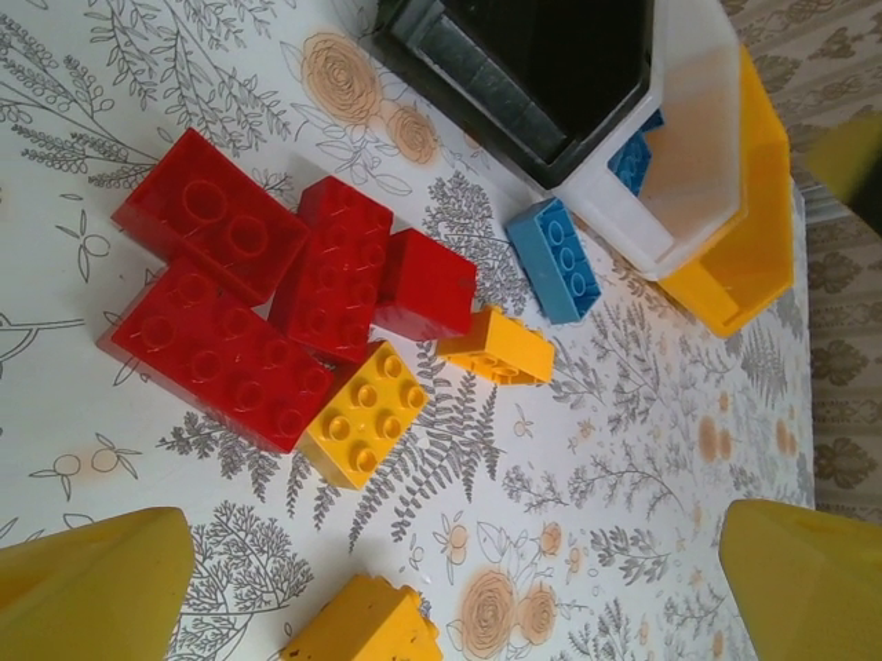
If this photo were flipped top to bottom, which half would the red lego @ (197, 207) appear in, left or right?
=> left
Where should a robot be, left or right of the white container @ (691, 196), to pull it away from the side edge of the picture it's nearest?
=> left
